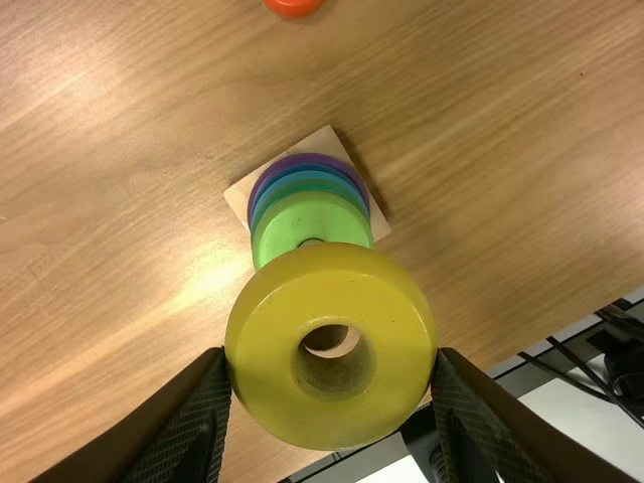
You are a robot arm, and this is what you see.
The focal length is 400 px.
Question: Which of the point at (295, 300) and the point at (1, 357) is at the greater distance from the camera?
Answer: point at (1, 357)

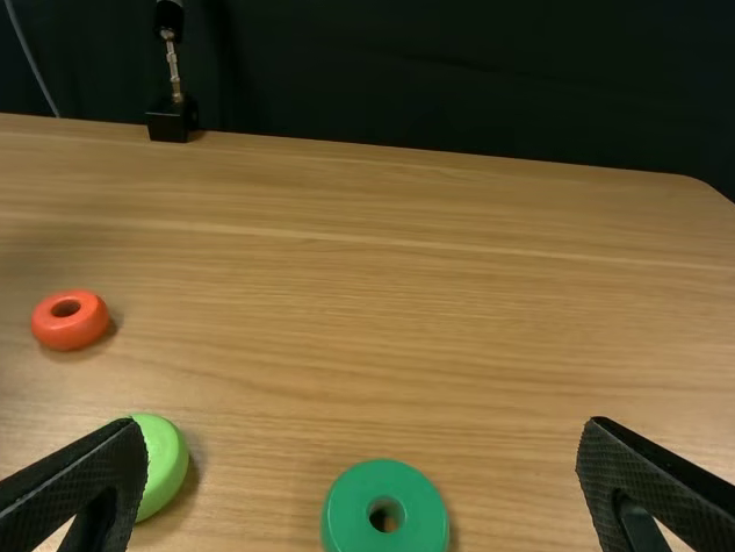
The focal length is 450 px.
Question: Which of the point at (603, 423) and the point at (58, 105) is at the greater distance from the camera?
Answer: point at (58, 105)

